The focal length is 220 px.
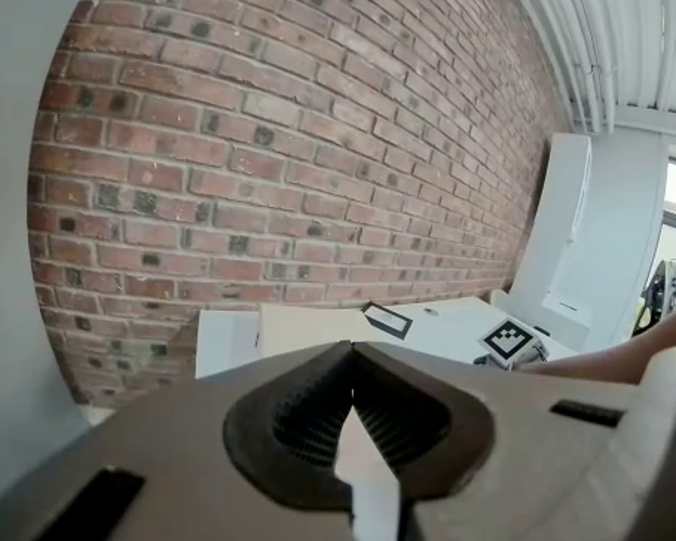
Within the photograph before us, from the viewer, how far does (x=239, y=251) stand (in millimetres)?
479

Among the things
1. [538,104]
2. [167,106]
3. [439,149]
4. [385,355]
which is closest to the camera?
[385,355]

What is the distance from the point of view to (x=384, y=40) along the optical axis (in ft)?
1.278

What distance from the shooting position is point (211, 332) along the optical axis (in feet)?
1.450

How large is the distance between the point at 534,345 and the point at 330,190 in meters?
0.495

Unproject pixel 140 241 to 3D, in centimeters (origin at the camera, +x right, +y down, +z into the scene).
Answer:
(-39.6, -4.4, 36.6)

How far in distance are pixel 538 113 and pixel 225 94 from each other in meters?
1.736

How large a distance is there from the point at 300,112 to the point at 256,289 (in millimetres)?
421

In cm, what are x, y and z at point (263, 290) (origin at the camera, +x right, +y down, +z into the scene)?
(-18.3, 5.2, 54.7)

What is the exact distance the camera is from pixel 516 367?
241 millimetres

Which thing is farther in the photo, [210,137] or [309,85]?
[309,85]

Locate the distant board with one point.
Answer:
(312, 327)

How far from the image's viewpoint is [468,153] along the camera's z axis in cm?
70.3

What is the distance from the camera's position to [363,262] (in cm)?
66.3

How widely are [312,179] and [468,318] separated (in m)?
0.816

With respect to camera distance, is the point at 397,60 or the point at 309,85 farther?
the point at 397,60

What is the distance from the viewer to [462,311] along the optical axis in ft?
2.985

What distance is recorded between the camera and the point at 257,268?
1.690ft
